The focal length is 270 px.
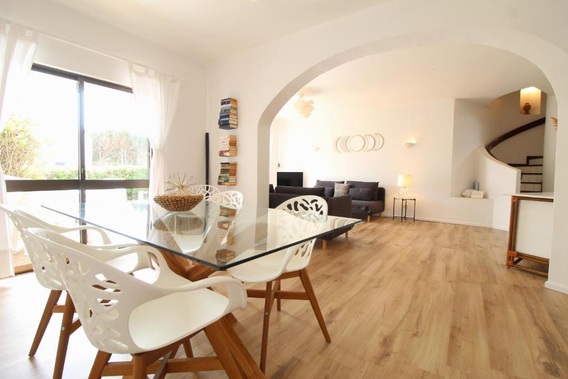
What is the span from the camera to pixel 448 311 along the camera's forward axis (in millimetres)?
2084

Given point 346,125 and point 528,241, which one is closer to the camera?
point 528,241

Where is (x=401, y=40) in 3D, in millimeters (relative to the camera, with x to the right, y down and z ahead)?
(1104, -1398, 2525)

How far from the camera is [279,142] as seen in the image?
8625 millimetres

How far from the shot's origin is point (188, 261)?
6.85 ft

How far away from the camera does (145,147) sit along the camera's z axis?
3596 mm

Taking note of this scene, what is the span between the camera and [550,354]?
158cm

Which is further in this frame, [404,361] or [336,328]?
[336,328]

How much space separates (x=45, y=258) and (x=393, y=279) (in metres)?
2.68

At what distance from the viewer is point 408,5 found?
7.93ft

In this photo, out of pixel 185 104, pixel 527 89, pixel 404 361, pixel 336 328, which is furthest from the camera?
pixel 527 89

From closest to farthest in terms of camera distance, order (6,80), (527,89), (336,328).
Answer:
(336,328)
(6,80)
(527,89)

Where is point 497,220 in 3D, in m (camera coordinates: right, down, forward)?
(4.43, 0.64, 5.59)

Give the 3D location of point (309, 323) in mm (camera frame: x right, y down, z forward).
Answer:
(178, 926, 1860)

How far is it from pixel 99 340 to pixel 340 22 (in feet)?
10.4

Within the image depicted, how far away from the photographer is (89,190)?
3076 millimetres

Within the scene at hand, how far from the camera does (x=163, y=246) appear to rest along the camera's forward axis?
108 centimetres

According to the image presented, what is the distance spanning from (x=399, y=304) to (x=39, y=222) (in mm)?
2417

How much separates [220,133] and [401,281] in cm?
297

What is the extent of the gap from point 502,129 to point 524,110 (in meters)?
0.61

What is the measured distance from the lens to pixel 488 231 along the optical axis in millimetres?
5293

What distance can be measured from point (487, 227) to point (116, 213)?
21.8 ft

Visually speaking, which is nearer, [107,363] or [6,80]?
[107,363]
